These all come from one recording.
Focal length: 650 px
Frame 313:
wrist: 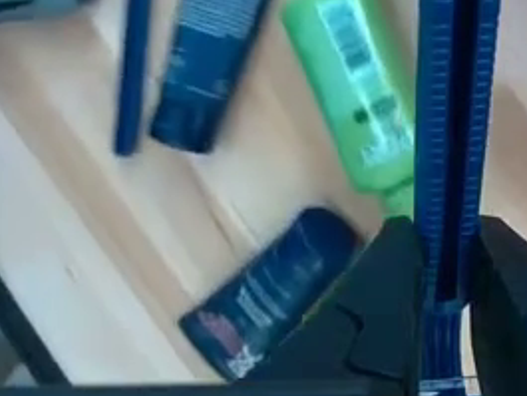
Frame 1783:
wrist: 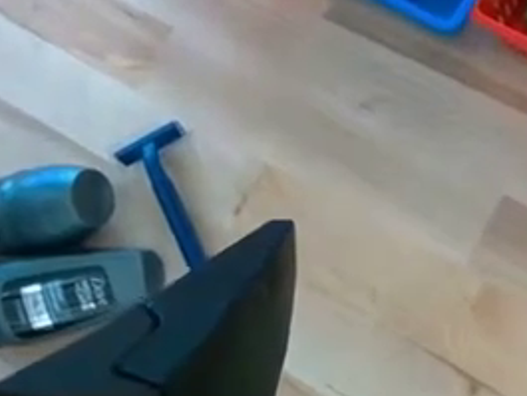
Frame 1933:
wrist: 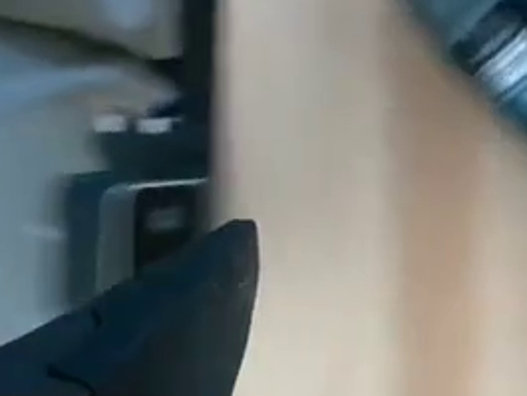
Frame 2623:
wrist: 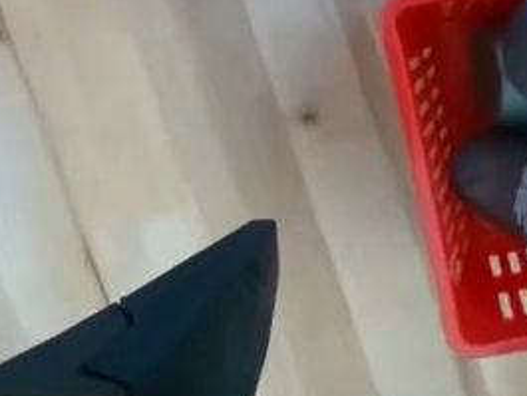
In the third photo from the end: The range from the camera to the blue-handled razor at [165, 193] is 371 mm.
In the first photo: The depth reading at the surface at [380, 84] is 229 mm.
